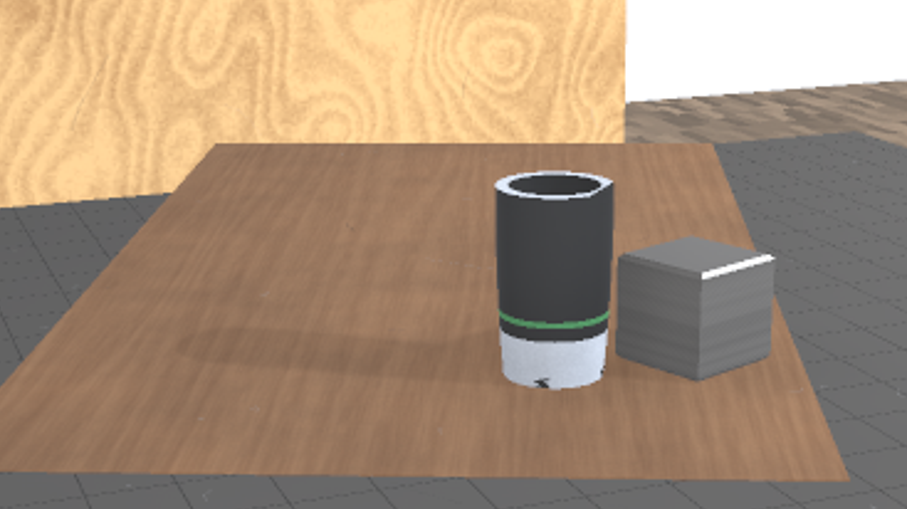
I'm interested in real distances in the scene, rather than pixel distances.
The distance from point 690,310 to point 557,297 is 3.6 centimeters.
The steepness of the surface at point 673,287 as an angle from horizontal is 90 degrees.
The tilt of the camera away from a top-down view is 75 degrees.
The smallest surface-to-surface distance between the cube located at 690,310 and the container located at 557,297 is 0.6 centimeters.
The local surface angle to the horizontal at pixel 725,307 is 90 degrees.
